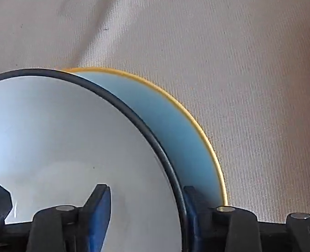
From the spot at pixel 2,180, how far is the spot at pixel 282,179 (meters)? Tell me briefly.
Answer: Looks like 0.158m.
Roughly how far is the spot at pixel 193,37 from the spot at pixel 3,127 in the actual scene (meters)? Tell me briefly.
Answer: Roughly 0.147m.
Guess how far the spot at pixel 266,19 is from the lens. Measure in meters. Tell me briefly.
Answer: 0.227m or so.
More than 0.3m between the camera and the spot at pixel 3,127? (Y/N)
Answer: N.
